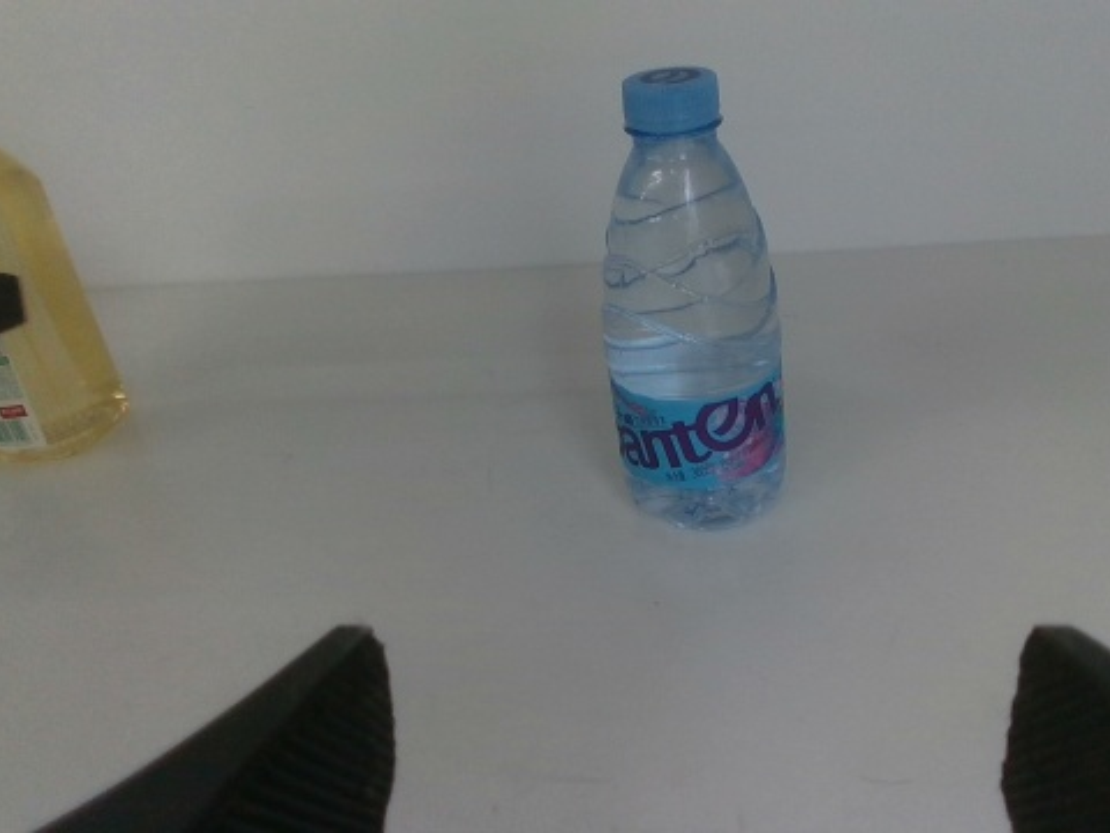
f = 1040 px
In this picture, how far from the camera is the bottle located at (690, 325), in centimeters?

35.7 cm

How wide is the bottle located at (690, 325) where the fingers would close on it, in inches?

2.4 in

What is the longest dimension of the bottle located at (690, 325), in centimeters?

16.9 cm

